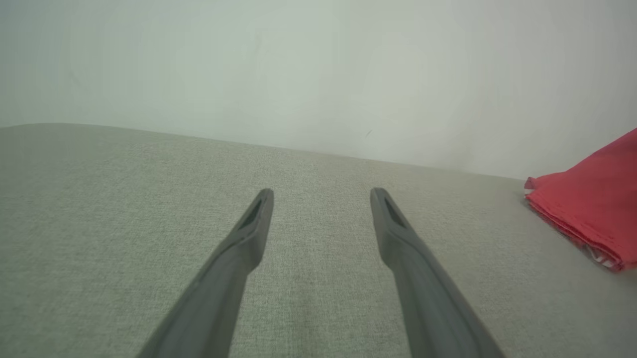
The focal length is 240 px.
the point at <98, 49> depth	39.1 centimetres.
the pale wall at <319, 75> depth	47.8 centimetres.
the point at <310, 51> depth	45.4 centimetres.
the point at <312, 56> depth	45.9 centimetres.
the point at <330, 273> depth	18.9 centimetres.
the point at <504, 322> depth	18.6 centimetres.
